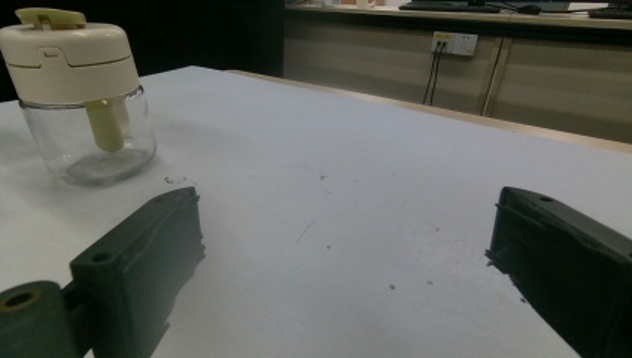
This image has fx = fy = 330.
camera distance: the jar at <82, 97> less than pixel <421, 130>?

Yep

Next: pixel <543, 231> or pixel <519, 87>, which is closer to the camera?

Pixel <543, 231>

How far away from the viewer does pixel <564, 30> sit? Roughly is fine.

1160 mm

